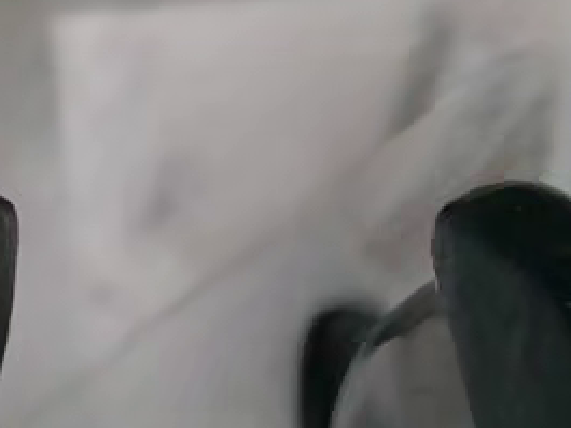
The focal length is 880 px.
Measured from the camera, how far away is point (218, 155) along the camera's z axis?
0.625 meters

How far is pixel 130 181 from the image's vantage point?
621 millimetres

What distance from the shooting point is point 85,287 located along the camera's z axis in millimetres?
618

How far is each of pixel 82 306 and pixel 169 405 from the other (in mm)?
93

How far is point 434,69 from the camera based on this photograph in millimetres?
641

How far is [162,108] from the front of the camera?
2.066 ft

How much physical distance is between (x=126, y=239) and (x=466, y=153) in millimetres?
250

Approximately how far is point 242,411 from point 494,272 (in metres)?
0.561

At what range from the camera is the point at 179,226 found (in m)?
0.621

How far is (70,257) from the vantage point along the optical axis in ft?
2.023

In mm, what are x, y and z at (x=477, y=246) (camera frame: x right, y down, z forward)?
(20, 3, 95)

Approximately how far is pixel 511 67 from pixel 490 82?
2.0cm

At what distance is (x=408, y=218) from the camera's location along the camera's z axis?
2.093 ft

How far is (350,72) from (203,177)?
130 mm

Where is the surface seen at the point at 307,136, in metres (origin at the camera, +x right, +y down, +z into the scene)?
(0.014, -0.056, 0.629)

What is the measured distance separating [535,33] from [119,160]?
315 mm

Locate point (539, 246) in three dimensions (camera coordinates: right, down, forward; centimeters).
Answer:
(2.3, 0.3, 8.6)

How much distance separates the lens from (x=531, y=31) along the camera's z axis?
2.159 feet
